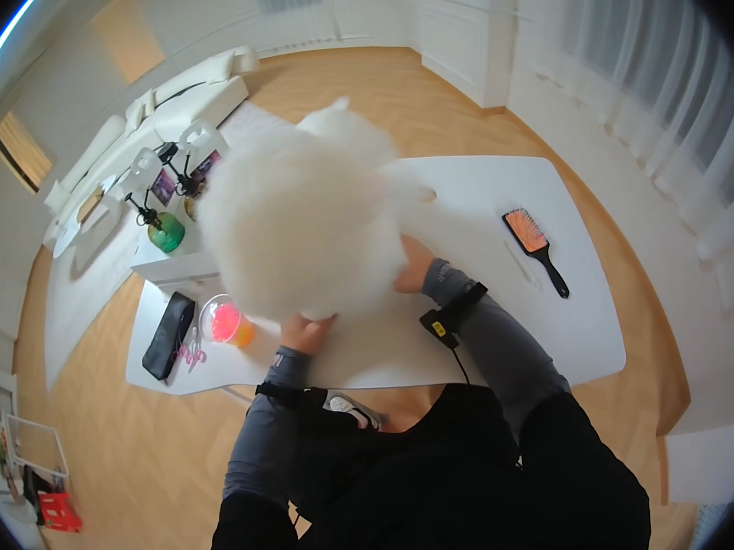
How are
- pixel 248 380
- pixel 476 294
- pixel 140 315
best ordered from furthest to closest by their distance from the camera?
pixel 140 315, pixel 248 380, pixel 476 294

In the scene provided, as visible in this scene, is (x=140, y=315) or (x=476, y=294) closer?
(x=476, y=294)

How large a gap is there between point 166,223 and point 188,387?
0.361 metres

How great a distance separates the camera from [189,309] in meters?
0.559

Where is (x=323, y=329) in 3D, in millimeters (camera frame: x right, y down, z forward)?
(-69, 87, 440)

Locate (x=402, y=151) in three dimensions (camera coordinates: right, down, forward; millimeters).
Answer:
(287, -994, 2117)

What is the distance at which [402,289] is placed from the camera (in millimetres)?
440

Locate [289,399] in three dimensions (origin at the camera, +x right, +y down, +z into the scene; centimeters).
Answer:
(-12.1, 19.4, 39.8)

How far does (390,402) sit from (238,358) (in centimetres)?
78.1

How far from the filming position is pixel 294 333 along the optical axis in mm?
434

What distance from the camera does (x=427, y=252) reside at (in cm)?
44.8

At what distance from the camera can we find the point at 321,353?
0.442 m

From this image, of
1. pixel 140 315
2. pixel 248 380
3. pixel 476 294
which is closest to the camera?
pixel 476 294

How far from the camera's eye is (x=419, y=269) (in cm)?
43.5

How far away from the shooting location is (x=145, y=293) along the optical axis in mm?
629

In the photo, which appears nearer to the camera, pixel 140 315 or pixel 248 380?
pixel 248 380

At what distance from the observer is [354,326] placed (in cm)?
43.8

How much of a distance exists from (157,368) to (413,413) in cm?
98.1

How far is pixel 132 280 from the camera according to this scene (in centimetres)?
155.3

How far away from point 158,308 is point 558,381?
85.1 centimetres

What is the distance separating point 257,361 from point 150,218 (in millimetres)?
374

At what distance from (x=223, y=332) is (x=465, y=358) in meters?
0.431
